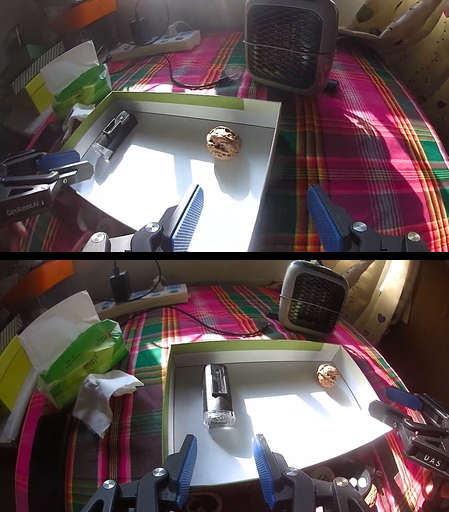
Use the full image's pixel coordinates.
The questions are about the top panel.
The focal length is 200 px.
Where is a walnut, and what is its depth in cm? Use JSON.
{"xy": [223, 142], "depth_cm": 17.1}
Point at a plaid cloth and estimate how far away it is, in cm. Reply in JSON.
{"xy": [368, 153], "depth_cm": 18.9}
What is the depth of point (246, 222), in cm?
14.5
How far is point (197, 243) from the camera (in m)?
0.133
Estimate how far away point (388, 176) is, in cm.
16.6
